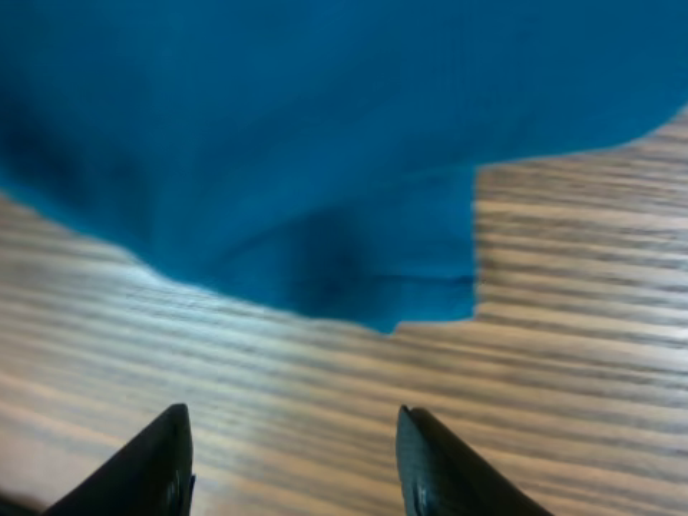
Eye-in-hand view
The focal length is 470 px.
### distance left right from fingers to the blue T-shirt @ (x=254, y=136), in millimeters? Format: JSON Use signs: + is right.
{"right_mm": -11}

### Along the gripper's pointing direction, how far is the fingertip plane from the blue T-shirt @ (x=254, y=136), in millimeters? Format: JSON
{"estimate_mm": 34}

